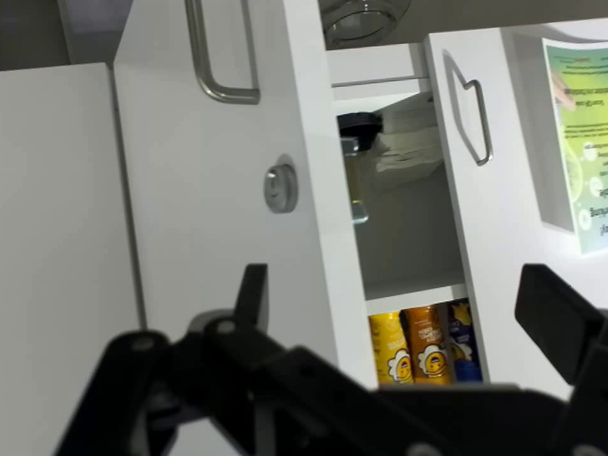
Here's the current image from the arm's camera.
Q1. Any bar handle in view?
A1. Yep

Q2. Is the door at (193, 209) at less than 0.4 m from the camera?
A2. Yep

